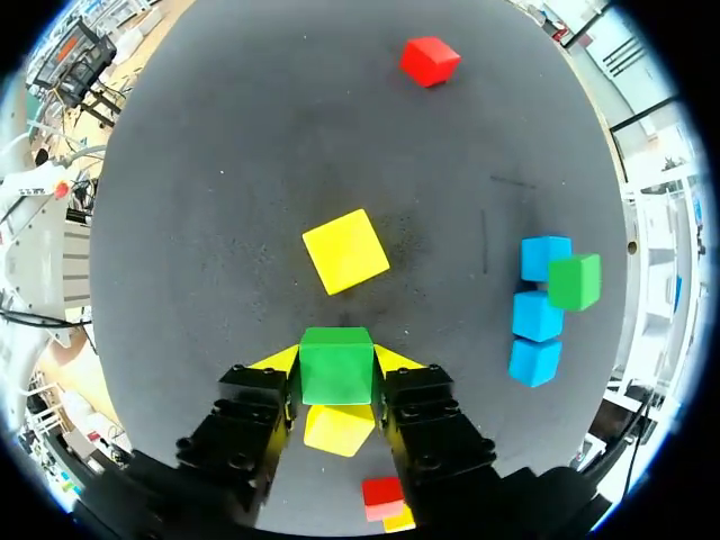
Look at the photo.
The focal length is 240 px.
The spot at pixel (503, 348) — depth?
Roughly 135 mm from the viewpoint.
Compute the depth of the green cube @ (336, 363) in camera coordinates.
Roughly 92 mm.
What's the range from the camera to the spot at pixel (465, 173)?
135 mm.
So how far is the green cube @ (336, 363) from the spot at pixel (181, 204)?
It's about 137 mm.
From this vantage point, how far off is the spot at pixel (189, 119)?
Roughly 128 mm.
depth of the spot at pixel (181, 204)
Estimated at 127 mm.
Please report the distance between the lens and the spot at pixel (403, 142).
Roughly 134 mm.
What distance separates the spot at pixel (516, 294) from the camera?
It's 136 mm away.
